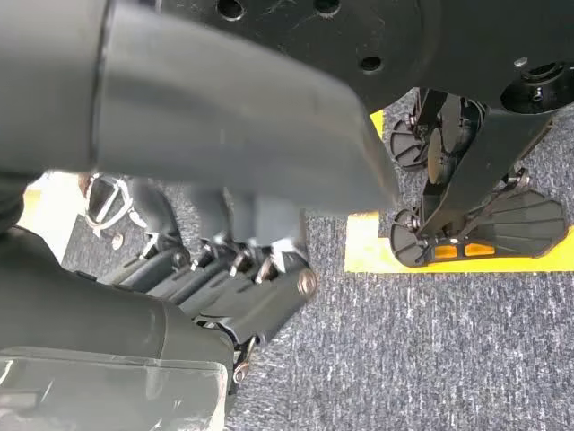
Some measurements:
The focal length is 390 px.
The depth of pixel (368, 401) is 0.62 m.
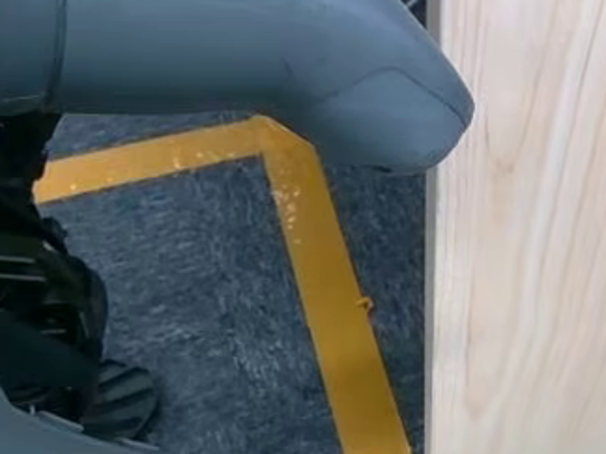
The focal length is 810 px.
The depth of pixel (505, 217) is 0.35 m.
